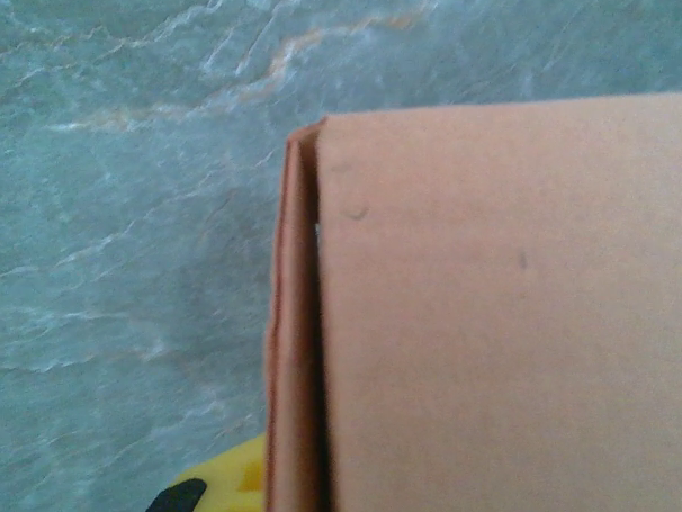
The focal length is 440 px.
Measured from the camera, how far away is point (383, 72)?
0.210m

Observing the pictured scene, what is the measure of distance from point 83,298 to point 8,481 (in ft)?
0.282

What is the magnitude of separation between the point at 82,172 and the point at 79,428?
112mm

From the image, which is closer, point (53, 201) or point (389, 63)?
point (53, 201)

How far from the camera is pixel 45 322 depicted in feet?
0.614

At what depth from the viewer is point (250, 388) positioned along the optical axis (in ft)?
0.691

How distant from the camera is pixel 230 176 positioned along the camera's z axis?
0.652 feet

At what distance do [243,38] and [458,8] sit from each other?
106 millimetres

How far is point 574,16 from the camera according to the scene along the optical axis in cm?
23.0

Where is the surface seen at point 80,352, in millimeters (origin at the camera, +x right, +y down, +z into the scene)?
(-114, 42, 192)

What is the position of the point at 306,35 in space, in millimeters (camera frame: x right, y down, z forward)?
(-15, -100, 200)

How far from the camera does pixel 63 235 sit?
0.186 m

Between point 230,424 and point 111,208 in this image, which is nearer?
point 111,208

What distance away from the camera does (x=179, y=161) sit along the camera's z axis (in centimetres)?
19.3

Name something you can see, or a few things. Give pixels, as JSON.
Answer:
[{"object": "card", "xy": [504, 325]}]

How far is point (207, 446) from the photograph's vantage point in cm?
20.9

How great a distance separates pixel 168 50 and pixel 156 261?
91 millimetres
